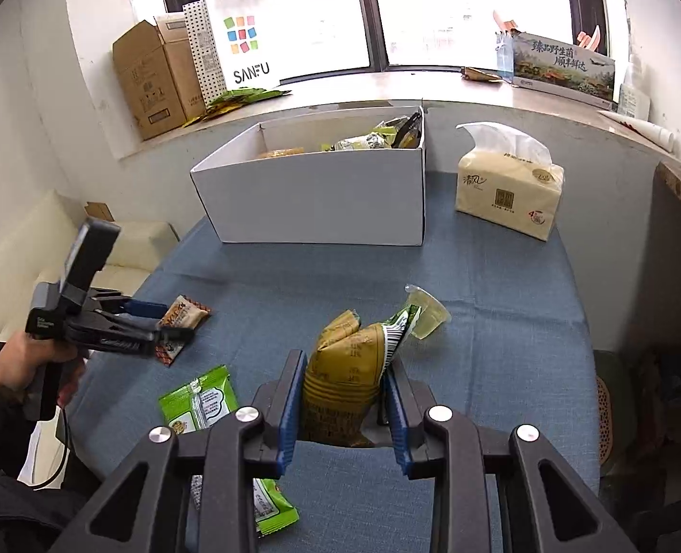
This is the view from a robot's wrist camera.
How far is pixel (366, 154) from where the picture was taken? Maybe 269 millimetres.
Give me the depth of pixel (300, 473). About 178 millimetres from the camera.
Could you estimate how far pixel (106, 387) is from the camera? Estimated at 250 millimetres.
depth check: pixel (428, 482) beyond pixel (266, 132)? No
So how far away from us is pixel (381, 382) in this picture? Somewhere near 96 millimetres.
What's the depth of pixel (405, 246) in this frame? Close to 335 millimetres.
Quick check: how far is pixel (428, 482) from pixel (106, 387)? ~353 millimetres
Estimate the true distance between pixel (300, 473) and pixel (266, 132). Roughly 512 millimetres.
